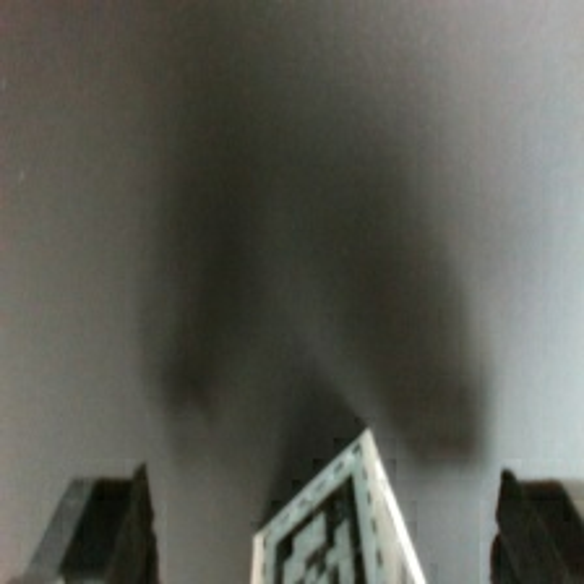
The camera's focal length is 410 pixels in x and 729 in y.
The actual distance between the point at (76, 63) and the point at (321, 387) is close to 6.0 cm.
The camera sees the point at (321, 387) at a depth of 8.9 cm.
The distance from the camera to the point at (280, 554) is 8.8 cm.
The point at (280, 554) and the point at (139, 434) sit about 3.4 cm from each other.
